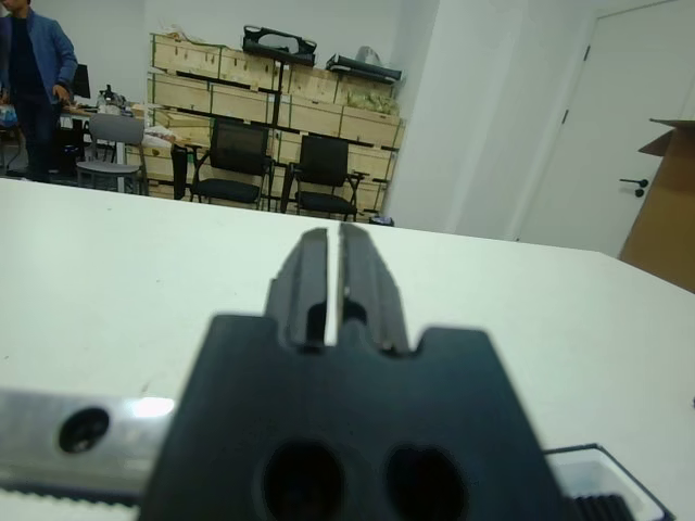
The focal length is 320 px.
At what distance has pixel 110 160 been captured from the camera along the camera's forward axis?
234.2 centimetres

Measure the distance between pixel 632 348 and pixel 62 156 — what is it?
337.1 cm

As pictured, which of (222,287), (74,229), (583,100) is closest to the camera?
(222,287)

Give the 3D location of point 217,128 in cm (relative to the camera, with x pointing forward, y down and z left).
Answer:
(226.1, -94.3, 78.1)

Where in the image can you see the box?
(608,492)

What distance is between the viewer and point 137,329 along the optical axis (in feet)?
0.817

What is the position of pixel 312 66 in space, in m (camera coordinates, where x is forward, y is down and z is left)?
(2.476, -1.512, 0.125)

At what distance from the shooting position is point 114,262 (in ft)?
1.138

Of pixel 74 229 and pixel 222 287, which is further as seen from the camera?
pixel 74 229

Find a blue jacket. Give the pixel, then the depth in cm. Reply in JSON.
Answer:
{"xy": [50, 52], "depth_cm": 193.0}

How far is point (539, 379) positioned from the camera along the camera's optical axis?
269 mm

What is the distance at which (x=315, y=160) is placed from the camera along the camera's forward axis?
7.836 ft

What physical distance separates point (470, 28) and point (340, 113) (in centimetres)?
105.2

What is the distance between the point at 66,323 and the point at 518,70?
2.955 meters

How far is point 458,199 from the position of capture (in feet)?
8.520

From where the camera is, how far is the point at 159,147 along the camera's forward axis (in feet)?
7.328

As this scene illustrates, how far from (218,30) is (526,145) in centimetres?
262.1

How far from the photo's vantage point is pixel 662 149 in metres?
1.591

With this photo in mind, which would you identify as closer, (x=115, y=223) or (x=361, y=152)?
(x=115, y=223)
